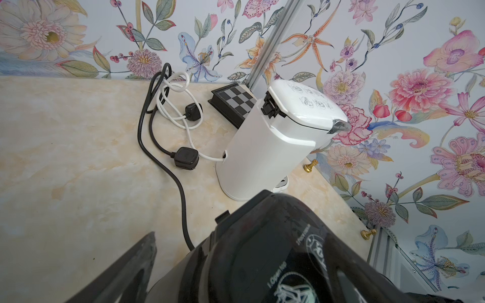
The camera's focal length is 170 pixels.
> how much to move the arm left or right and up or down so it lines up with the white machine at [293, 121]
Right 79 millimetres and up 8 millimetres
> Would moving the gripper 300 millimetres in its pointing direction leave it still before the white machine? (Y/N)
N
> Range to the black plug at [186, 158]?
341 millimetres
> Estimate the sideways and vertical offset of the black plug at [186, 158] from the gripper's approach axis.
Left 108 millimetres and down 84 millimetres
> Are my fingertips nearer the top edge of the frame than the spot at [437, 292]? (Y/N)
Y
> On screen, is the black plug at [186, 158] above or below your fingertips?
Above
